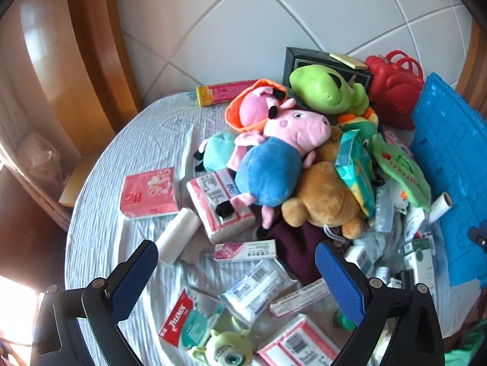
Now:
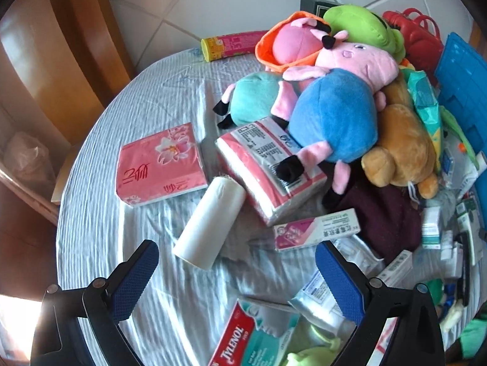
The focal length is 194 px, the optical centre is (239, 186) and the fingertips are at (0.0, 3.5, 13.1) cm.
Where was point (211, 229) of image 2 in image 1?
[174, 241]
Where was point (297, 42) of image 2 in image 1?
[253, 110]
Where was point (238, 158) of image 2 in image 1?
[196, 197]
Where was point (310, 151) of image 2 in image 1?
[239, 199]
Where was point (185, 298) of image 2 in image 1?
[154, 283]
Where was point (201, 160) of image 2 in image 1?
[177, 195]
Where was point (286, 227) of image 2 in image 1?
[223, 246]
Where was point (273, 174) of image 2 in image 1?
[214, 211]
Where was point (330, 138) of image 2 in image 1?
[253, 191]
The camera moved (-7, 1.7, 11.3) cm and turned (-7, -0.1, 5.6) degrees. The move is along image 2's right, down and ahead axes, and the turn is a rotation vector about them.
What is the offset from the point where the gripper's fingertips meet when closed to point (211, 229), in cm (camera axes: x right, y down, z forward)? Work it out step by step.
Same point in image 1: (174, 241)
Lens distortion: too large to triangulate
Depth by eye ≈ 19.3 cm
Right of the camera ≈ -2.9 cm
Down from the camera ≈ 4.4 cm
From the fingertips = (right, down, depth) - fingertips = (-2.9, 4.4, 19.3) - (0.0, 3.5, 13.1) = (-2.9, 0.9, 6.2) cm
Between the fingers? no
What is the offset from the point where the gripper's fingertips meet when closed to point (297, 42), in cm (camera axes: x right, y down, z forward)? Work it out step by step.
Same point in image 1: (253, 110)
Lens distortion: too large to triangulate
Depth by eye ≈ 20.8 cm
Right of the camera ≈ 8.2 cm
Down from the camera ≈ -20.1 cm
From the fingertips = (right, down, depth) - fingertips = (8.2, -20.1, 20.8) - (0.0, 3.5, 13.1) = (8.2, -23.6, 7.7) cm
Between the fingers? no
